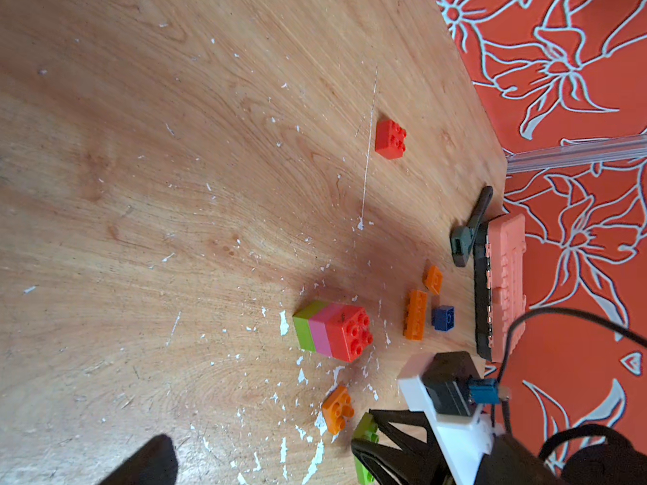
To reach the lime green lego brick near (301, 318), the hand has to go left.
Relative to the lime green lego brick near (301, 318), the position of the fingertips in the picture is lower.
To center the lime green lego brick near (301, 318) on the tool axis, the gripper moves 2.5 centimetres to the left and 7.7 centimetres down.
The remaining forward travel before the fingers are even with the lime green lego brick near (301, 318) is 17.1 centimetres.
